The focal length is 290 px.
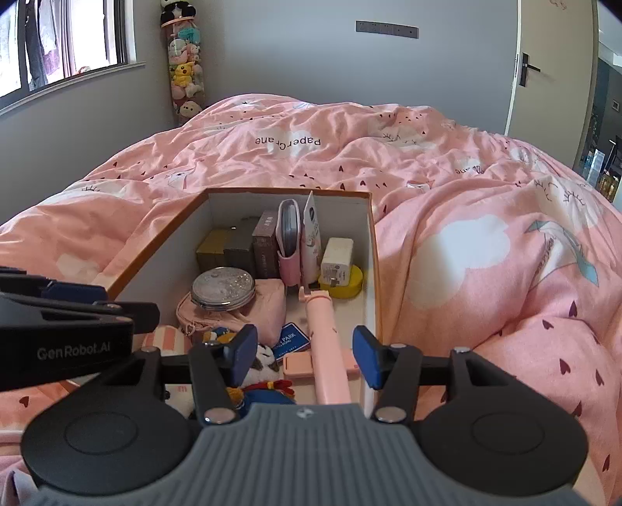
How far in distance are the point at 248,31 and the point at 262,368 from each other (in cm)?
223.9

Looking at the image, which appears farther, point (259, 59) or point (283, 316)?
point (259, 59)

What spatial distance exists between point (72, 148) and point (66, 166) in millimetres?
106

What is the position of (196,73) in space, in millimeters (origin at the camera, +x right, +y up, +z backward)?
(-815, 1400, -1729)

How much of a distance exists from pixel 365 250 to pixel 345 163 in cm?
29.7

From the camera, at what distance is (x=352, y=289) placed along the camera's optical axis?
334 mm

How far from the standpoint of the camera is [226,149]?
65.9 cm

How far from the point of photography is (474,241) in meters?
0.256

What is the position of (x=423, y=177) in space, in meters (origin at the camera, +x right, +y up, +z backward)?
(0.255, 0.182, -0.576)

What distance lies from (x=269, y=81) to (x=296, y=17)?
0.534 metres

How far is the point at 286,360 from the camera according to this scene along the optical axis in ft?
0.866

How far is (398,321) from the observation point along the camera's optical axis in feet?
0.895

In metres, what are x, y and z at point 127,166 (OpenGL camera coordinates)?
(-0.462, 0.246, -0.627)

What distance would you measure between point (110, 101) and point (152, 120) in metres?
0.441

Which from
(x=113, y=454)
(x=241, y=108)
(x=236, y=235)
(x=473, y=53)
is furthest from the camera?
(x=473, y=53)

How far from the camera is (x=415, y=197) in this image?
0.467m

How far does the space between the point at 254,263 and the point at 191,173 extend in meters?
0.383

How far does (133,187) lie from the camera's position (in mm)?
483

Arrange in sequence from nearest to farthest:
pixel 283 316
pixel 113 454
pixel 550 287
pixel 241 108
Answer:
pixel 113 454 → pixel 550 287 → pixel 283 316 → pixel 241 108

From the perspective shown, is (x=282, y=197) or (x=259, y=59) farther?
(x=259, y=59)

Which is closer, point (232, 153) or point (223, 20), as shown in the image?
point (232, 153)

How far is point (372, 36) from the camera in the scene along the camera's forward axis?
147.5 cm

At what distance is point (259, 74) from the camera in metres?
1.795
